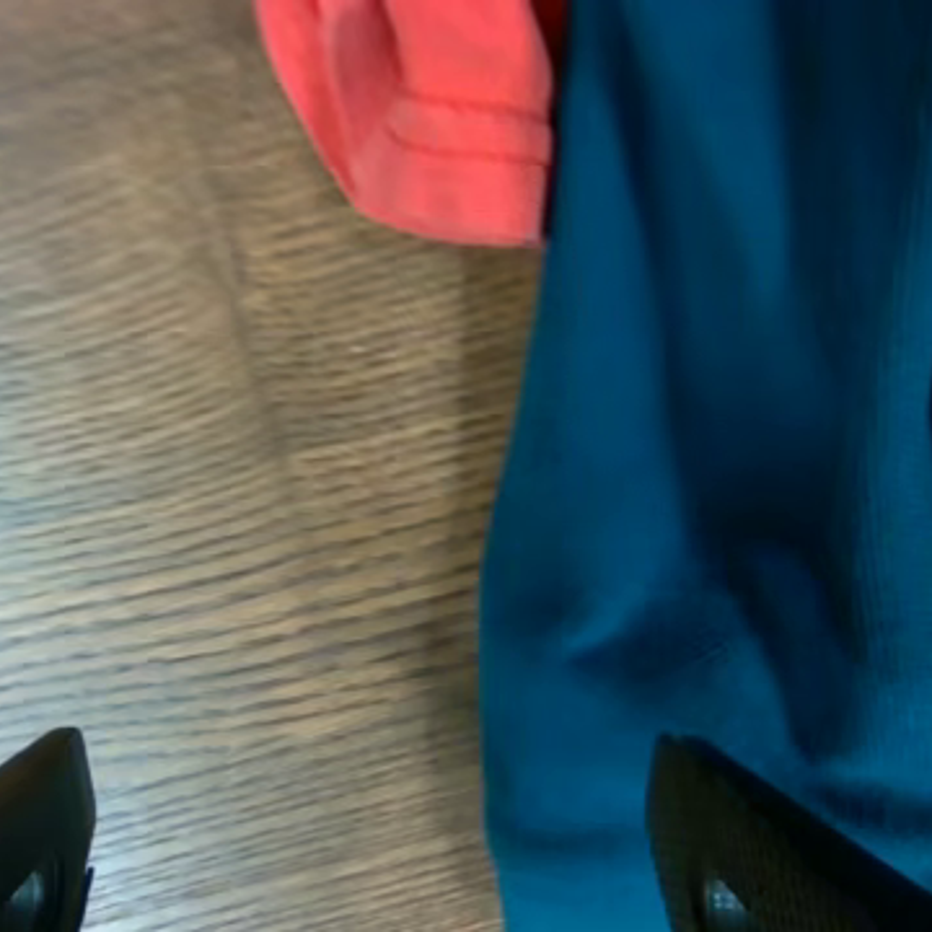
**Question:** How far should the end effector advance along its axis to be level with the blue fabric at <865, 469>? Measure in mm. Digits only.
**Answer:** 30

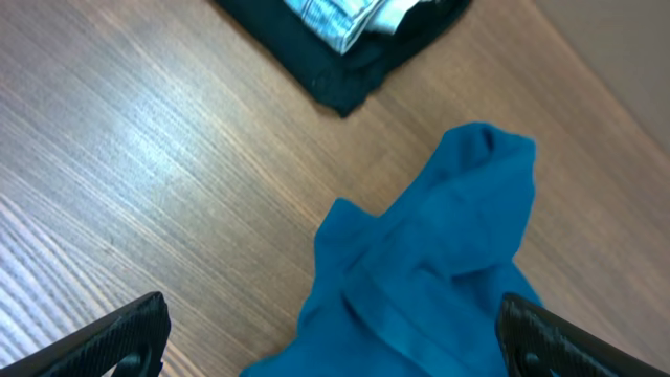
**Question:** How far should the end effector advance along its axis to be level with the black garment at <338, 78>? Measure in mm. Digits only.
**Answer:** 217

